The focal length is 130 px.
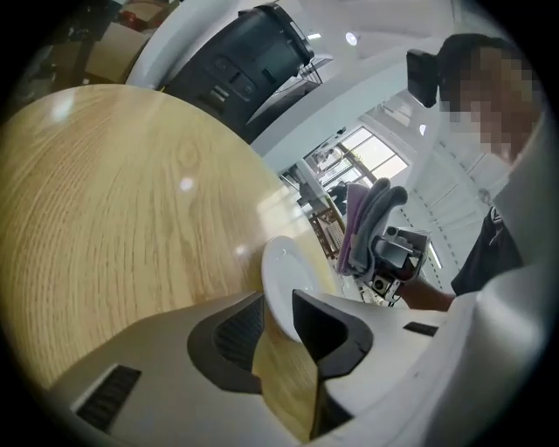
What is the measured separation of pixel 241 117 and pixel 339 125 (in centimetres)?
60.6

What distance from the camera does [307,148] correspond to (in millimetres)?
709

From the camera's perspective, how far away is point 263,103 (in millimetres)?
675

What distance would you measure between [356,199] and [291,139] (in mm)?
652

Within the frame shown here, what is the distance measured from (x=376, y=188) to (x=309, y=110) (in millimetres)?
747

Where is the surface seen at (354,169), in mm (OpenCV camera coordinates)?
(3254, -2418, 5105)

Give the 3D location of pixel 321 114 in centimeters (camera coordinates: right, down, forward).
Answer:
(21.5, -56.5, 54.5)

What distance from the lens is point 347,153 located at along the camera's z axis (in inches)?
206.43

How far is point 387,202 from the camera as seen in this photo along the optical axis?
12.5 cm

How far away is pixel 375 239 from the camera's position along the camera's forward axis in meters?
0.14

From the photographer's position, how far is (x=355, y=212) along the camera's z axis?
143 mm

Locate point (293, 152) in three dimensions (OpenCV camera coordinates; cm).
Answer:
(7.7, -42.2, 70.9)

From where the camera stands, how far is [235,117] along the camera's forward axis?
682 mm

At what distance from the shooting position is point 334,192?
311.6 centimetres

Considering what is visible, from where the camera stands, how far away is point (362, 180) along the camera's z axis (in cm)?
486.0

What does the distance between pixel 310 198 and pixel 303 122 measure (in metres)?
0.43
